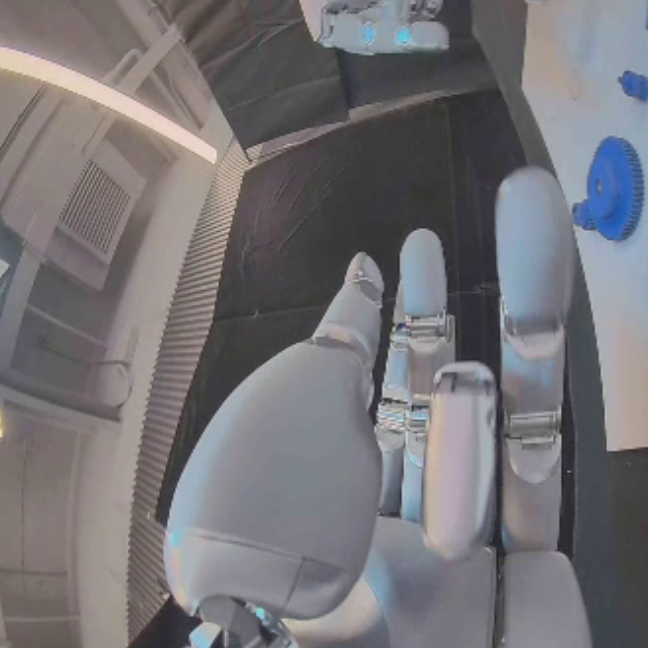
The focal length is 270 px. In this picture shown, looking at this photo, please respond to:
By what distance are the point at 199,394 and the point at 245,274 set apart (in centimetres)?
46.5

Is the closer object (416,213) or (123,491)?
(416,213)

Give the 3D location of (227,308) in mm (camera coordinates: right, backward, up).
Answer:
(-433, -1167, 62)

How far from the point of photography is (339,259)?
3.001ft

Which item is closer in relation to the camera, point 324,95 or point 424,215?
point 424,215

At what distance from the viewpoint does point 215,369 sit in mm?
1090

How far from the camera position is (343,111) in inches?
44.67

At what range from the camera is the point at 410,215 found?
2.700ft

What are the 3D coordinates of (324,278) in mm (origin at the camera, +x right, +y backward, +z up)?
(-1, -924, 126)

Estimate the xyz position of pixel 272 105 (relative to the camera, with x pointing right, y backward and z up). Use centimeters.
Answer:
(-26.9, -117.6, 86.9)

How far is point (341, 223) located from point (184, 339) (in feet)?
3.201

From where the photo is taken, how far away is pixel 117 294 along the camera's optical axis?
1932 millimetres

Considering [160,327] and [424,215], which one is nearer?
[424,215]

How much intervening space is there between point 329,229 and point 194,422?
2.784 ft

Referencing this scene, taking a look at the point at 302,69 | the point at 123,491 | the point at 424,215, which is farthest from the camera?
the point at 123,491

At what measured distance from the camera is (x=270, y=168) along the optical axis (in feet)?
4.378

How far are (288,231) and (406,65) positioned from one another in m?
0.796

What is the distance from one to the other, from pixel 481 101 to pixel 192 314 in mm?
1599

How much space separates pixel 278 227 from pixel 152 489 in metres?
1.227

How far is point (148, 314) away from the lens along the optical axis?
1.674 metres

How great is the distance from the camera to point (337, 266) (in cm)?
90.7

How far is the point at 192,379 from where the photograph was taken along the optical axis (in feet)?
3.997

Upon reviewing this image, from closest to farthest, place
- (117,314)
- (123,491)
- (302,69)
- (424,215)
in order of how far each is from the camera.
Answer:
1. (424,215)
2. (302,69)
3. (123,491)
4. (117,314)
